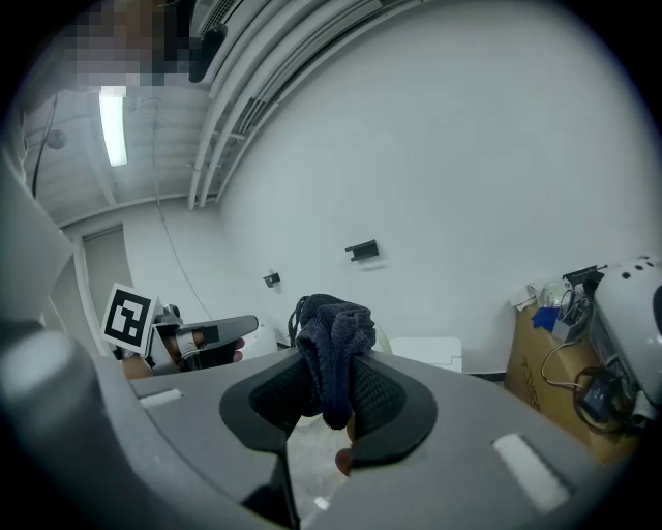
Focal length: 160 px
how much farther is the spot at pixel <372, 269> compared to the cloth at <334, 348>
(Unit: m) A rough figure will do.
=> Approx. 0.88m.
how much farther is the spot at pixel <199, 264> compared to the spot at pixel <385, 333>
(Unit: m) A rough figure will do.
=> Approx. 0.90m.
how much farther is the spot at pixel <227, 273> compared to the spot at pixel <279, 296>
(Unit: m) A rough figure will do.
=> Approx. 0.50m.
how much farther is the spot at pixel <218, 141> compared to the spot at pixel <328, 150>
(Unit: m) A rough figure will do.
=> Approx. 0.20m.
